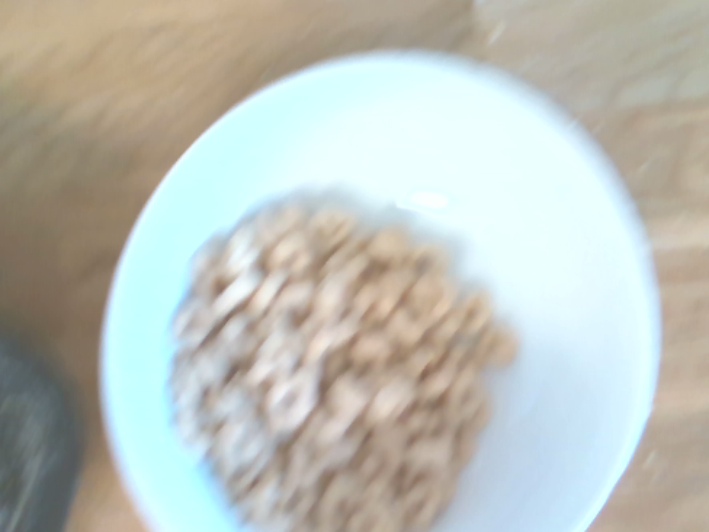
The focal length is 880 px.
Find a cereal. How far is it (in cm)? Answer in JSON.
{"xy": [329, 394], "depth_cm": 27.7}
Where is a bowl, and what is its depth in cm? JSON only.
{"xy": [435, 137], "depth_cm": 28.6}
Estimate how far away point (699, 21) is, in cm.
30.0
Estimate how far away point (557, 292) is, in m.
0.277
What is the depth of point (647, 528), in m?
0.276
